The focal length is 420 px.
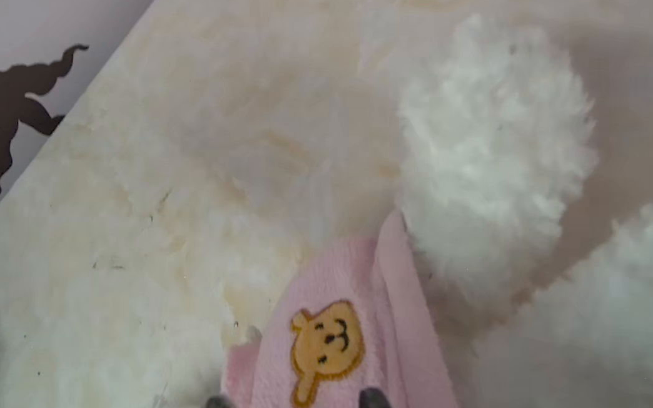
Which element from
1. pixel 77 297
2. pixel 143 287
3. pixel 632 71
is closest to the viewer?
pixel 632 71

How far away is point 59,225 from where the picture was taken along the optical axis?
43.1cm

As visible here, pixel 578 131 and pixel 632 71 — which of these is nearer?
pixel 578 131

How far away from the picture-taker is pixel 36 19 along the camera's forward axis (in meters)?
0.52

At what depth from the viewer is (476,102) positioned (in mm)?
149

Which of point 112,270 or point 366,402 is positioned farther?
point 112,270

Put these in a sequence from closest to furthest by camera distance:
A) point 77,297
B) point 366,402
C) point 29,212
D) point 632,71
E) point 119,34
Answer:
point 366,402, point 632,71, point 77,297, point 29,212, point 119,34

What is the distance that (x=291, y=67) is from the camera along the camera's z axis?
1.173 feet

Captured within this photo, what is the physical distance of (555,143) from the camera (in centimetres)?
14.8

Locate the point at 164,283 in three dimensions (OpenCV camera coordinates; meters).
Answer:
(-0.128, 0.057, 0.324)

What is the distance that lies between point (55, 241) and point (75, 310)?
101 mm

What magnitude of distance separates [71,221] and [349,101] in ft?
1.04

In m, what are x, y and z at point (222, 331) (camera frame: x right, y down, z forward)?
(-0.071, 0.078, 0.283)

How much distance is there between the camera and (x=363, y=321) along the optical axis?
6.95 inches

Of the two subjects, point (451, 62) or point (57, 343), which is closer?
point (451, 62)

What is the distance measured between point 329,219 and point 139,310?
6.66 inches

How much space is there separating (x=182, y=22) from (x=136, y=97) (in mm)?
105

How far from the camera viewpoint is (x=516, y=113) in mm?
147

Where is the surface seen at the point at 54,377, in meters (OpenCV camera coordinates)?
(-0.225, 0.133, 0.339)

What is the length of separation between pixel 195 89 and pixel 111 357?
0.24 meters

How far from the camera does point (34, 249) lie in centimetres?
43.4

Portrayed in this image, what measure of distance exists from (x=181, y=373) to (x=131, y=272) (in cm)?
10.6

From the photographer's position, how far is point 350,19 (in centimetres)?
34.8
